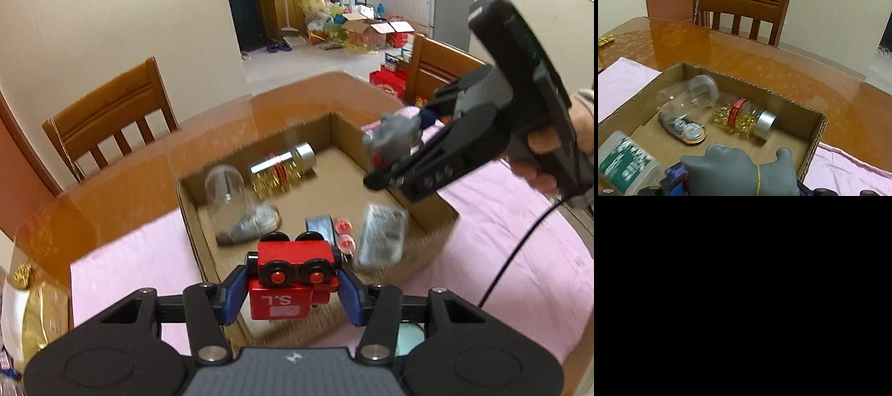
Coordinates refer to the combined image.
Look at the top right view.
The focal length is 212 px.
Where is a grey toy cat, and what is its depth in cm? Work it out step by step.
Pixel: (740, 185)
Opposite edges: (686, 179), (797, 185)
Apparent size = √((797 - 686)² + (185 - 179)²) = 111 px
Actual size ≈ 6.1 cm
Distance = focal length × actual size / apparent size = 212 × 6.1 / 111 = 11.7 cm
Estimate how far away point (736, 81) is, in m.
0.316
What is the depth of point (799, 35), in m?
1.888
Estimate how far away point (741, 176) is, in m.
0.109
